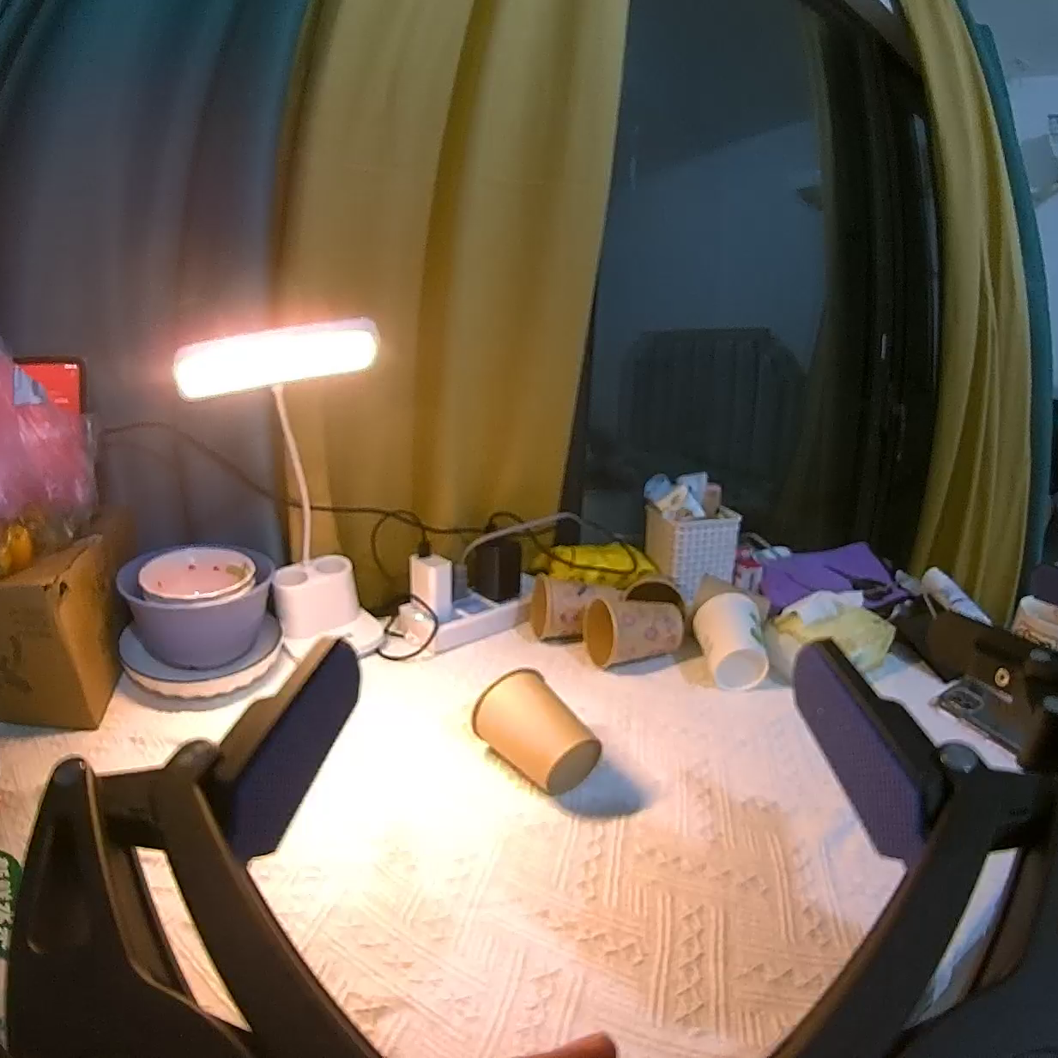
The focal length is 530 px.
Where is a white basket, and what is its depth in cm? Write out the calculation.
Position in the image: (684, 548)
Endpoints: (647, 554), (735, 555)
Apparent size = √((735 - 647)² + (555 - 554)²) = 88 px
Actual size ≈ 11.9 cm
Distance = focal length × actual size / apparent size = 530 × 11.9 / 88 = 71.7 cm
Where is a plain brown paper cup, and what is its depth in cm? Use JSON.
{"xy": [522, 719], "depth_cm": 34.4}
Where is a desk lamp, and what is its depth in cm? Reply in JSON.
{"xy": [317, 591], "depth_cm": 47.4}
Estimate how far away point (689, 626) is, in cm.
58.9
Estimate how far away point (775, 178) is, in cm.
89.0
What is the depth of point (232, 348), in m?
0.298
